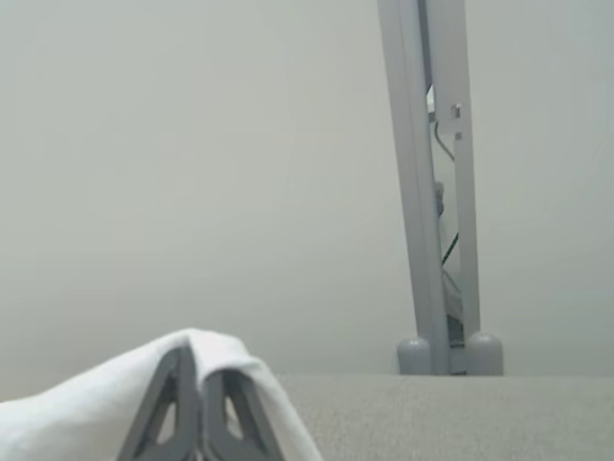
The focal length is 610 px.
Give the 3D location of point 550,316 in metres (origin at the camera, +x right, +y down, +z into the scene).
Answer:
(0.259, 0.096, 0.708)

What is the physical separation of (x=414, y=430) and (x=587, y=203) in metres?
0.36

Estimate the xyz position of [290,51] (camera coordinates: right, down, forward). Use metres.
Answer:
(-0.021, -0.181, 0.653)

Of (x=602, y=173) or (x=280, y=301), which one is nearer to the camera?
(x=602, y=173)

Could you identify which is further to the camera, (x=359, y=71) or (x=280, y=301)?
(x=280, y=301)

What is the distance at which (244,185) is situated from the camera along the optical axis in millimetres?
715

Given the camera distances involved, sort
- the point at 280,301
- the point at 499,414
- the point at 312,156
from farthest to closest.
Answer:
the point at 280,301 > the point at 312,156 > the point at 499,414

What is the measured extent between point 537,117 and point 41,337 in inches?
27.90

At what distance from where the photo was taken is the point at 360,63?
25.43 inches

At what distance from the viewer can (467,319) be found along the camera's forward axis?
0.73 m

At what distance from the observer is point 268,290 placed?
758 millimetres

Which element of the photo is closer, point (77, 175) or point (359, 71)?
point (359, 71)

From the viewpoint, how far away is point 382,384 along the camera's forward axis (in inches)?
18.37

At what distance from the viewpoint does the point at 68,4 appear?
0.67 metres

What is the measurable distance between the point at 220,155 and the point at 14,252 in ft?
1.16

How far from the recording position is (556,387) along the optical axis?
0.43 m

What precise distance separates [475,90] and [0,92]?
545mm

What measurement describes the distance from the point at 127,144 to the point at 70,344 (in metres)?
0.33

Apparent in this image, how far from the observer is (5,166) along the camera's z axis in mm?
763

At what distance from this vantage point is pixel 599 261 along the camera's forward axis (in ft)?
2.21

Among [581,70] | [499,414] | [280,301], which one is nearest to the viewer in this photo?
[499,414]

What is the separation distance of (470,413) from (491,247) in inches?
12.39

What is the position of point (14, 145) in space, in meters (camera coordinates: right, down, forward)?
(-0.378, -0.113, 0.750)
